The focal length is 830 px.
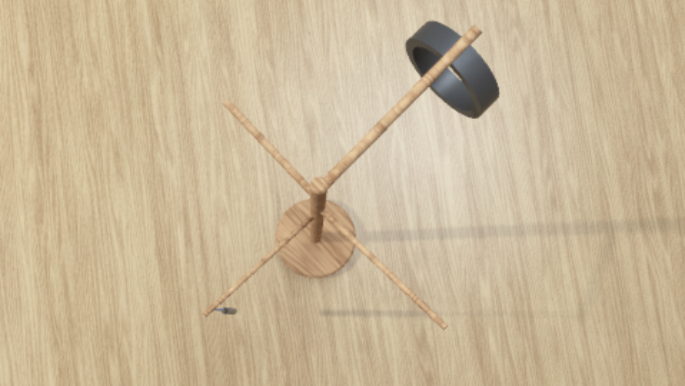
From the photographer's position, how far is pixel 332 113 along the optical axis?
3.858 ft

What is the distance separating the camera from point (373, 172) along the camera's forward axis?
3.824 ft

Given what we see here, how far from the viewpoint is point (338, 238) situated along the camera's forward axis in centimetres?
113.6

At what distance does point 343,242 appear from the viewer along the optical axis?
3.725 feet

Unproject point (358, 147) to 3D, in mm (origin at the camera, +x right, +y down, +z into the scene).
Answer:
(14, -38, 703)

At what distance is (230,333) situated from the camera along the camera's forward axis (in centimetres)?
112.6

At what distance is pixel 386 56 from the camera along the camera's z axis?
1.191 meters

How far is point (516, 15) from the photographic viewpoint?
1.208 meters

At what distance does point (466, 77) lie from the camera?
2.290 feet

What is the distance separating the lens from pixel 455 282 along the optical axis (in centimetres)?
114.6
